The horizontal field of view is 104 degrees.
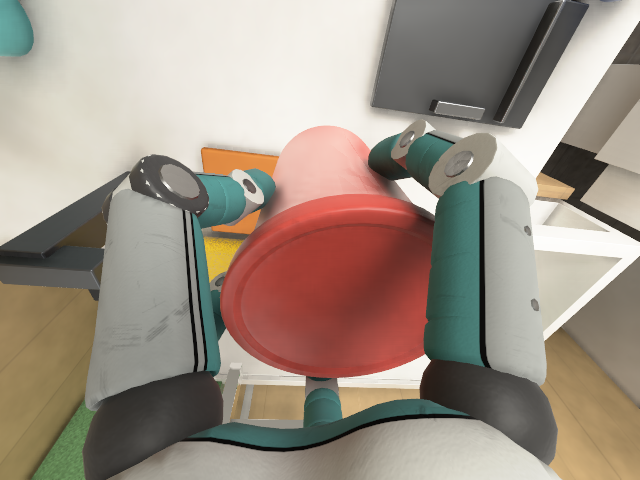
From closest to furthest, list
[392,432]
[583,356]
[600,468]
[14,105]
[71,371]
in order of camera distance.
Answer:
[392,432] → [14,105] → [71,371] → [600,468] → [583,356]

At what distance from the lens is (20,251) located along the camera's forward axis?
203mm

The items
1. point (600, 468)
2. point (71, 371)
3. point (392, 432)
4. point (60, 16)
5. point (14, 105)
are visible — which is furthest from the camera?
point (600, 468)

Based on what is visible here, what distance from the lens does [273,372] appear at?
1.191m

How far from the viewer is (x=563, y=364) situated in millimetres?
1703

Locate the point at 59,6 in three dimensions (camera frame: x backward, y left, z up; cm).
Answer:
(-24.9, 26.1, 23.4)

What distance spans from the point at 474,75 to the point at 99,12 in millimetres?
405

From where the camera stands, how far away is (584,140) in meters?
1.068

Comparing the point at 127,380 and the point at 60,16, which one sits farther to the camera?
the point at 60,16

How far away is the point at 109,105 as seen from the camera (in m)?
0.300

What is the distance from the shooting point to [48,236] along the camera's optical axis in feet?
0.723

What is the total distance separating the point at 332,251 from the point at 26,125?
0.460m

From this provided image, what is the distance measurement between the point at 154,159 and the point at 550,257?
55.80 inches

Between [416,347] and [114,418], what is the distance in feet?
0.351

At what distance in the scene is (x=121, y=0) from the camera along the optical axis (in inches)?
9.78

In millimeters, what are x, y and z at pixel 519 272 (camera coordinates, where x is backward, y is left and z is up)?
(-44, -35, -6)

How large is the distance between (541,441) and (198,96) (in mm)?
375

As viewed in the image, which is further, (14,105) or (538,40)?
(14,105)

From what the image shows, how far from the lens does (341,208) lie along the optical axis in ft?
0.221

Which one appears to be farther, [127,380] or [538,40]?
[538,40]

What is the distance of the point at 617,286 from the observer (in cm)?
166.8

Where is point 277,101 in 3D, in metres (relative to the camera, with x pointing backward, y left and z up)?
(-0.304, 0.052, 0.169)

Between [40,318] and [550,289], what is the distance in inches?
75.13
